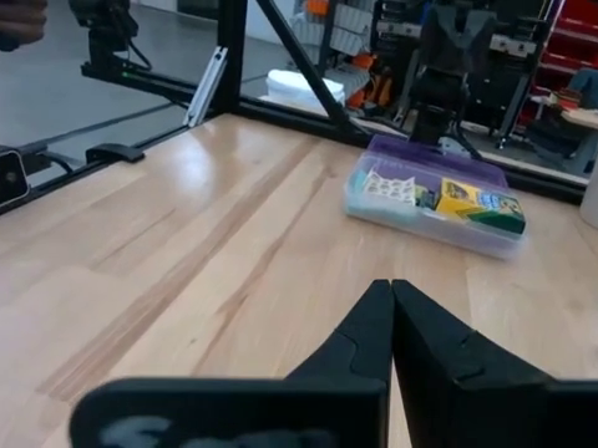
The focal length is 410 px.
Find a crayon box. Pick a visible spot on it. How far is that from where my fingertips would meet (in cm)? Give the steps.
Where the fingertips would meet: pixel (389, 294), depth ≈ 10.9 cm
Crayon box: pixel (479, 204), depth ≈ 45.5 cm
Forward = object depth - fingertip depth = 45.5 - 10.9 = 34.6 cm
Right of the fingertips ≈ 13.5 cm
Down from the fingertips ≈ -4.2 cm
Total distance = √(forward² + right² + down²) = √(34.6² + 13.5² + (-4.2)²) = 37.4 cm
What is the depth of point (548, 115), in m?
3.16
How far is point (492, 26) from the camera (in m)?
0.41
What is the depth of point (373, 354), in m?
0.07
